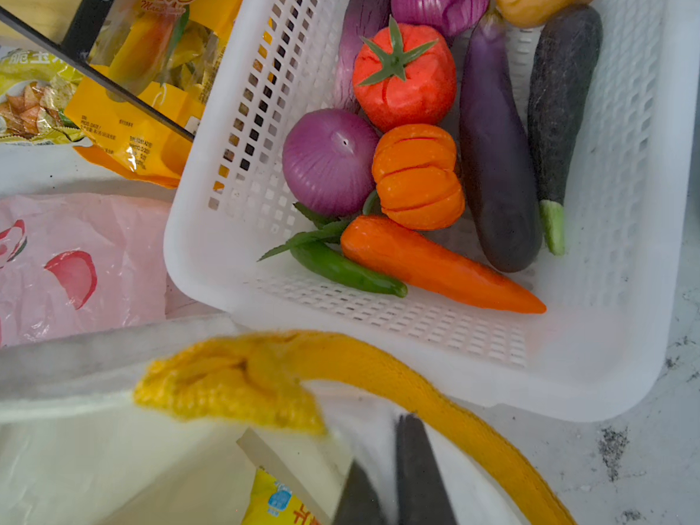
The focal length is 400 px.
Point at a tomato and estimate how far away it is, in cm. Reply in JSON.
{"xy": [406, 77], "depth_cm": 26.6}
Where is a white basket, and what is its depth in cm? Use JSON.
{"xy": [429, 331], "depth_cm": 21.7}
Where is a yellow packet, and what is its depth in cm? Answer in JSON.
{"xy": [162, 40], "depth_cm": 32.3}
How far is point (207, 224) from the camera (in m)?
0.26
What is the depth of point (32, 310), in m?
0.31
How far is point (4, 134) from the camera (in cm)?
38.1
